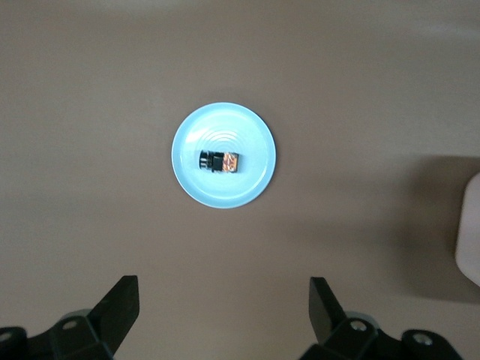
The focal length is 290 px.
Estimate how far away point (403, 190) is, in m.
0.505
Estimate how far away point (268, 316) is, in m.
0.555
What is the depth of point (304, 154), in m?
0.516
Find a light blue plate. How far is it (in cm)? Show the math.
Position in the image: (219, 127)
Opposite edges: (223, 103), (223, 208)
Span in pixels = 208 − 103 = 105 px
Real span ≈ 18.6 cm
Distance = focal length × real span ÷ span in pixels = 290 × 18.6 ÷ 105 = 51.4 cm
